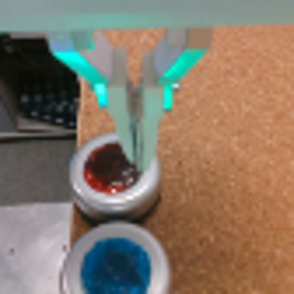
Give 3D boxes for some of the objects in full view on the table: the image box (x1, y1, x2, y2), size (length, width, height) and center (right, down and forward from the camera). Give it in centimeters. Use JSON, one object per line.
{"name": "silver cup", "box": [70, 133, 161, 220], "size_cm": [6.5, 5.6, 4.0], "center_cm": [-2.5, 3.1, 27.5]}

